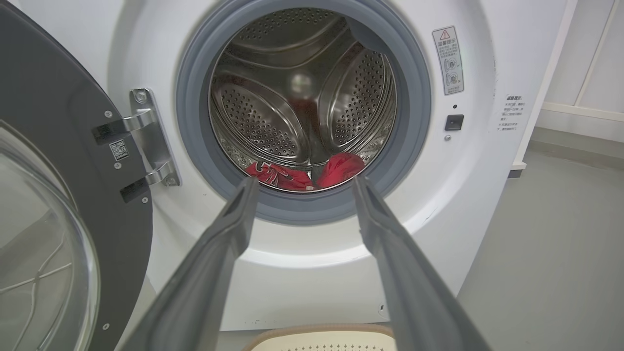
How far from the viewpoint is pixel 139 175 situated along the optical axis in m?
0.295

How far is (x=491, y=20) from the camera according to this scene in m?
0.258

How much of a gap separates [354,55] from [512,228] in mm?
772

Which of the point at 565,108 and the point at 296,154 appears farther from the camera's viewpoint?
the point at 565,108

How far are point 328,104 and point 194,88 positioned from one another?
450 mm

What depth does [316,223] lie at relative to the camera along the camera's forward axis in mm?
414

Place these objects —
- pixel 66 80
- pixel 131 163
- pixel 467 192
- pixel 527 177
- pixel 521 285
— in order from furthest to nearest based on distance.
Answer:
pixel 527 177
pixel 521 285
pixel 467 192
pixel 131 163
pixel 66 80

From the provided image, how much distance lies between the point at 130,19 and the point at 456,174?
468 mm

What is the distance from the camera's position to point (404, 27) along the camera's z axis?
0.277m

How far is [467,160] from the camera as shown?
35.1 centimetres

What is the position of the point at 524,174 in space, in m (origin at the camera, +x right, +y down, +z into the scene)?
(0.976, 0.021, 1.069)

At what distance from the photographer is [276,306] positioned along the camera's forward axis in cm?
49.9

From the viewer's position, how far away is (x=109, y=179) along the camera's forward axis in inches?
10.38

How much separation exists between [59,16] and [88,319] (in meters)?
0.307

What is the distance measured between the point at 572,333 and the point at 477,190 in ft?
1.601

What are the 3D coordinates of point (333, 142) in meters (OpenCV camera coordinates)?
(0.073, -0.084, 0.756)

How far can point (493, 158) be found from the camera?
1.123 ft

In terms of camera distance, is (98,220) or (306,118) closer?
(98,220)

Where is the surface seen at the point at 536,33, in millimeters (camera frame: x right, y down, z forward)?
(263, -158, 266)

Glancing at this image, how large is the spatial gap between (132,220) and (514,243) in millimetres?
982

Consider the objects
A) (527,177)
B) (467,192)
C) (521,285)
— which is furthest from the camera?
(527,177)

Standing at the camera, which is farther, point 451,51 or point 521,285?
point 521,285

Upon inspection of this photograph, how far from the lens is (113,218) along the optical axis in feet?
0.893
